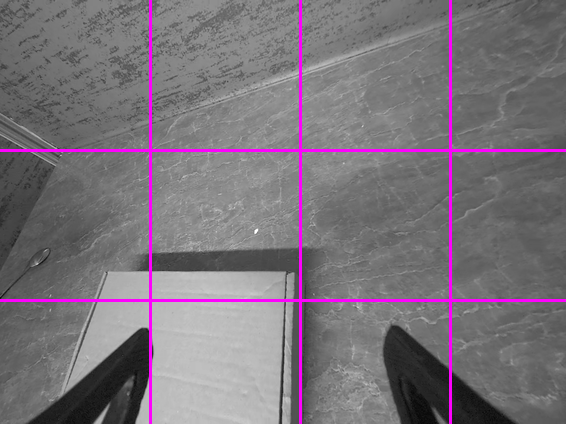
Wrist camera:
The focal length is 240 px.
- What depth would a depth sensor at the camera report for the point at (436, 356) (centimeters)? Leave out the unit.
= 22.6
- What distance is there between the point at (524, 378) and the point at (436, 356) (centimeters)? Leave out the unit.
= 5.7
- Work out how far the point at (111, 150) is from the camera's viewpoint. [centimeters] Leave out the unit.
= 56.2
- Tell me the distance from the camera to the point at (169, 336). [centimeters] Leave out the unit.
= 25.6
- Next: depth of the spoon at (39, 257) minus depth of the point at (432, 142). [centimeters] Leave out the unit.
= 16.9
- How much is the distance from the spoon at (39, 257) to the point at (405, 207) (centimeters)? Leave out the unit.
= 69.8
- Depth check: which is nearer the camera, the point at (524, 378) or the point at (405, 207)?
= point at (524, 378)
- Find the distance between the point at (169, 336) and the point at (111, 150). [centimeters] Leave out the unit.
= 51.1
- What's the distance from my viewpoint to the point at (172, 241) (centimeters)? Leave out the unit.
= 37.8
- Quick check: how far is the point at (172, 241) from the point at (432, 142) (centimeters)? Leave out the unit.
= 39.0
